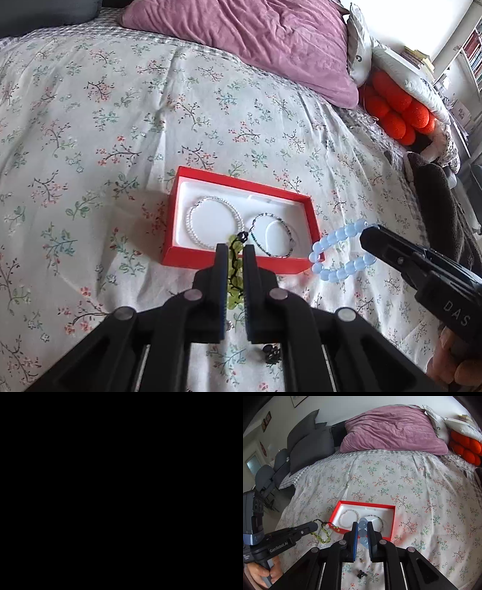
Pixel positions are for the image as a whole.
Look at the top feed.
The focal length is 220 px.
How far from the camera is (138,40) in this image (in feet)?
1.20

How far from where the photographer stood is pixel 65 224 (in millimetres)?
181

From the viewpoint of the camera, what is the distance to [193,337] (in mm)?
65

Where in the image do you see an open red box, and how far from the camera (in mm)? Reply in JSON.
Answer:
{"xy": [204, 177], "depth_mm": 244}

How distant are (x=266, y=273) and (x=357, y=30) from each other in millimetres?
988

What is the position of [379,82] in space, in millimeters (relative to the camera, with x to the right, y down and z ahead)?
(599, -486, 734)

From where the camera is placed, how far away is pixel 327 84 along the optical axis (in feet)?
2.08

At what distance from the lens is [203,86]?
0.36m

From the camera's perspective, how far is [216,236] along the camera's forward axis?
22.7 cm

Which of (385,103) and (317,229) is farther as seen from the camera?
(385,103)

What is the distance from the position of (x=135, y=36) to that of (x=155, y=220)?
44.7 centimetres

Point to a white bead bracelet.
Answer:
(213,227)

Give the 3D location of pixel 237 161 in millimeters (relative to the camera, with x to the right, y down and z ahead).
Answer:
(-5, -52, 338)

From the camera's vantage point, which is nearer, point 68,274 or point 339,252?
point 68,274

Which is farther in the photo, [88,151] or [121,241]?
[88,151]

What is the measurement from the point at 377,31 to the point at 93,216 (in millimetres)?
1485

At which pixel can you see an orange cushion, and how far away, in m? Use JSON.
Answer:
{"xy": [399, 112], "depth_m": 0.721}

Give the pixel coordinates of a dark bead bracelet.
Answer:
(274, 234)

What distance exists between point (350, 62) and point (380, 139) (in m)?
0.31

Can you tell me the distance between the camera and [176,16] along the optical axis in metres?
0.42

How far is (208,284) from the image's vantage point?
0.09 m

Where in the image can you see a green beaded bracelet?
[233, 279]

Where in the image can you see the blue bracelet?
(339,250)
